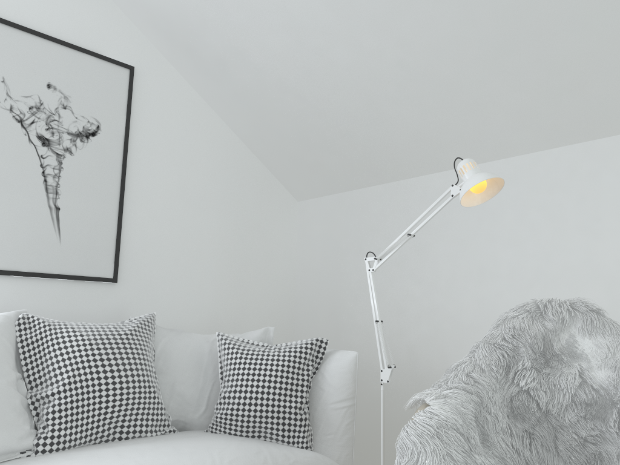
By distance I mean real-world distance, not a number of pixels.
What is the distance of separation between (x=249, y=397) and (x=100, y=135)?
1.41 metres

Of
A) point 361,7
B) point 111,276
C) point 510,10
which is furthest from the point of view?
point 111,276

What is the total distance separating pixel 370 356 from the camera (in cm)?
282

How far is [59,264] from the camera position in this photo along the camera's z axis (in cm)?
232

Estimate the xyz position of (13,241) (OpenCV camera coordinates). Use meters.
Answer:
(-1.22, 0.04, 2.20)

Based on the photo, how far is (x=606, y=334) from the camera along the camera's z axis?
5.17 feet

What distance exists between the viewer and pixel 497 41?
2.00 meters

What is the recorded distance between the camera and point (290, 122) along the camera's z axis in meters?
2.82

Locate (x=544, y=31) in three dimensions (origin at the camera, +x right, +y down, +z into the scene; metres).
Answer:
(0.83, -0.71, 1.90)

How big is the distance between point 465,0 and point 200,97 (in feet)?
5.09

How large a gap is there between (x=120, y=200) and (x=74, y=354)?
2.99ft

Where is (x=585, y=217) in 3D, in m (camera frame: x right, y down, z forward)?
(1.10, -0.06, 2.15)

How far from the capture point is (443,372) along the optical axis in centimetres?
251

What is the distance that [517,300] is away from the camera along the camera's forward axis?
231 centimetres

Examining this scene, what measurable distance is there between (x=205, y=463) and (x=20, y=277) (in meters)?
1.17

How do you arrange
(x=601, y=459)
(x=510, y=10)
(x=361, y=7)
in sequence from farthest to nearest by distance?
(x=361, y=7) → (x=510, y=10) → (x=601, y=459)

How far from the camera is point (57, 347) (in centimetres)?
185

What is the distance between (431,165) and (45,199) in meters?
1.78

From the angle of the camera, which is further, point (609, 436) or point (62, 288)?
point (62, 288)

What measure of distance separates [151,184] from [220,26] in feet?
2.73

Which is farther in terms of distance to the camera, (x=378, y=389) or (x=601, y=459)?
(x=378, y=389)

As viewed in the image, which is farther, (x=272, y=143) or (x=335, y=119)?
(x=272, y=143)

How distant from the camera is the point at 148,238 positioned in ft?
8.66
